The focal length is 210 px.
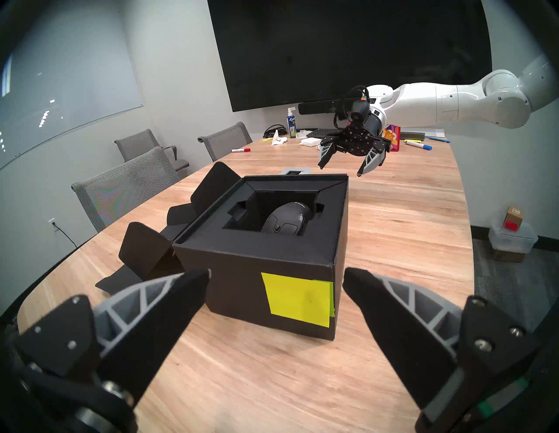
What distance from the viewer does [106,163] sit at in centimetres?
203.1

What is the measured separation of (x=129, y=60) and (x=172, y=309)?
3046 millimetres

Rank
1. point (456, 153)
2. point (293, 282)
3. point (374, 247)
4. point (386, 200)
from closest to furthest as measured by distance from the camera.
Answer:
point (293, 282) < point (374, 247) < point (386, 200) < point (456, 153)

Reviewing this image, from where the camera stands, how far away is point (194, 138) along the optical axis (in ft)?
7.056

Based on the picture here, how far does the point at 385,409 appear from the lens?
0.195 m

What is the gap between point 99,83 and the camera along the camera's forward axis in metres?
1.760

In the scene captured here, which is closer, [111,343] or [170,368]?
[111,343]

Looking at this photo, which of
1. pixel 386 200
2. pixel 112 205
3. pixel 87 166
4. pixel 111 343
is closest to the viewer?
pixel 111 343

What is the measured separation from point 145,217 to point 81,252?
241 millimetres

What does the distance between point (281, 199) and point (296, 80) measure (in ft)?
3.910

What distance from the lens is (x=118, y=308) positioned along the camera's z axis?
0.214 ft

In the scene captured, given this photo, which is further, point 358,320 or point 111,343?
point 358,320

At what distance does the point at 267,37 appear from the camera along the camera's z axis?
1182mm

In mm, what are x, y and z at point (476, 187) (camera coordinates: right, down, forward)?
(1249, -171, 1143)

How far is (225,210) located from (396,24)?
1267 mm

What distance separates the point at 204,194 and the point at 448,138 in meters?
1.376

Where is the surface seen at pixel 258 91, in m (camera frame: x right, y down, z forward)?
(-0.132, -0.849, 1.405)

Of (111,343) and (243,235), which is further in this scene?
(243,235)

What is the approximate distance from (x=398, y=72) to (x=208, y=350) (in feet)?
4.519

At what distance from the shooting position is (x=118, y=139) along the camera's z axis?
2.084 metres

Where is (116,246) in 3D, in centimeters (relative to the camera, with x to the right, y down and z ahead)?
(-48.9, 9.5, 58.7)

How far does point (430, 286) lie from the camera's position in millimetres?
321

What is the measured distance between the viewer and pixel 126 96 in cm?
205.1
